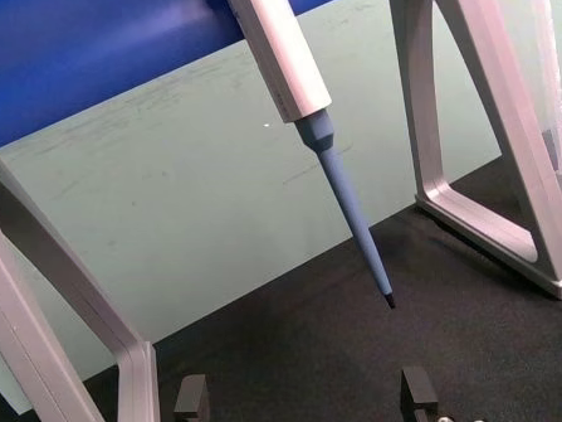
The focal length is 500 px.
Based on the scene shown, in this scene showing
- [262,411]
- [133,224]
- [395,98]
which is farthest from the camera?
[395,98]

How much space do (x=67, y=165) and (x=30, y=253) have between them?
348 millimetres

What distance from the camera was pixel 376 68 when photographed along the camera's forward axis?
728 mm

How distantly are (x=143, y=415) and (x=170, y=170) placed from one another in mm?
398

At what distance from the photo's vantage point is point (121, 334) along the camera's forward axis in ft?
1.251

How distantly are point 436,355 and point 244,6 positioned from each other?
223 mm

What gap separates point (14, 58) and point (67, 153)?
424 millimetres

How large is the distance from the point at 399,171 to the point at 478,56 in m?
0.549

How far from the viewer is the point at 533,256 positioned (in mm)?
318

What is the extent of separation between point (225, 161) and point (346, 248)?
317mm

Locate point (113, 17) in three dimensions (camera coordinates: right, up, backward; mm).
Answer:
(-79, 92, -231)

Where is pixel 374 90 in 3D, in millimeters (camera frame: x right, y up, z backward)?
(140, 182, -739)

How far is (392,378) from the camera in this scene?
0.971ft

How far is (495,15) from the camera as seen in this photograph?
25.8 cm

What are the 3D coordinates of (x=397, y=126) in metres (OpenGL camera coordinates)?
(0.184, 0.133, -0.774)

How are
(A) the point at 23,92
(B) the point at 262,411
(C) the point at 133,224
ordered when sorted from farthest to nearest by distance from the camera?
(C) the point at 133,224
(B) the point at 262,411
(A) the point at 23,92

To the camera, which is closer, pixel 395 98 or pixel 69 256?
pixel 69 256

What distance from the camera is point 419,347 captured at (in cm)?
30.9

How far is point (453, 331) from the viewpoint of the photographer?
0.309 m

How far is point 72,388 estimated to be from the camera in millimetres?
247

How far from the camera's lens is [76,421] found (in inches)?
9.82

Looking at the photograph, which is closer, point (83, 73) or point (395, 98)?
point (83, 73)

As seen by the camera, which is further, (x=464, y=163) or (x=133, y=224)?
(x=464, y=163)
